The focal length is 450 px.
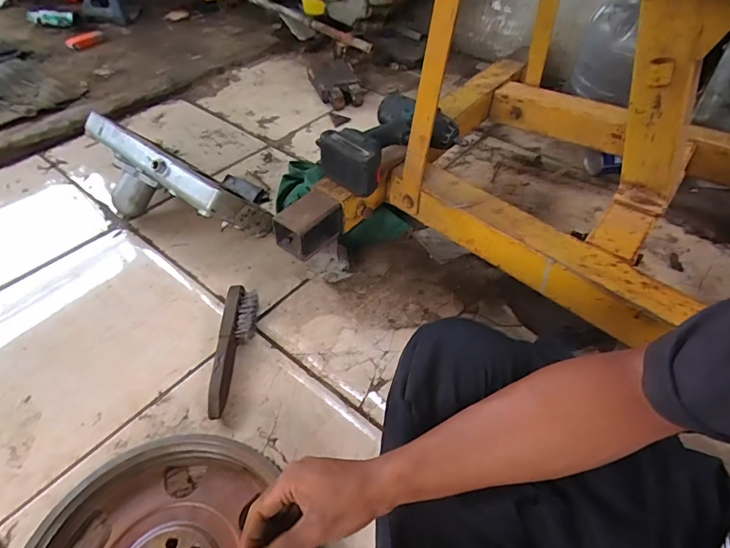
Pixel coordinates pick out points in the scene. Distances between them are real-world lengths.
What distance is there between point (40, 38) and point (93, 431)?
1.413 meters

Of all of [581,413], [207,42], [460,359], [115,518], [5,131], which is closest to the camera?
[581,413]

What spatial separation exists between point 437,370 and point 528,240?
0.309m

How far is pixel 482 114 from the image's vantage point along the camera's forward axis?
3.316 ft

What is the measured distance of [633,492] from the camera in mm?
409

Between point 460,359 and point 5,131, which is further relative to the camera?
point 5,131

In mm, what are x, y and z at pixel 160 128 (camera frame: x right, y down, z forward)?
(-525, -372, 1150)

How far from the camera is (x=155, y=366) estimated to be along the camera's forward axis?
0.708m

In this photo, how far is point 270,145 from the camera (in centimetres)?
114.6

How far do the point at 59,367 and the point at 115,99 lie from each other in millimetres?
796

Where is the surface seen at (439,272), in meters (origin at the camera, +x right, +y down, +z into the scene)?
(0.142, -0.003, 0.864)

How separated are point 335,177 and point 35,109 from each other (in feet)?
2.946

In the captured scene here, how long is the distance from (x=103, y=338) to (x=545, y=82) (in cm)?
137.2

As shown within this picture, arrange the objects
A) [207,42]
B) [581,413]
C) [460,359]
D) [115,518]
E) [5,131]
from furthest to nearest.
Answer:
[207,42]
[5,131]
[115,518]
[460,359]
[581,413]

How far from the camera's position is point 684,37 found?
0.564 metres

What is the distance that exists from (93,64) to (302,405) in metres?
1.291

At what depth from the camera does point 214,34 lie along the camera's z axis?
4.772 feet

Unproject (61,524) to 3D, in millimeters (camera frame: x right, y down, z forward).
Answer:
(-343, 283, 507)

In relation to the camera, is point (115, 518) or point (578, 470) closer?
point (578, 470)

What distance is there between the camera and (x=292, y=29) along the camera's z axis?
145.5 centimetres

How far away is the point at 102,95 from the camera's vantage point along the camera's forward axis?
1.209 m

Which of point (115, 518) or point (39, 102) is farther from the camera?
point (39, 102)

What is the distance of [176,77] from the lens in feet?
4.055
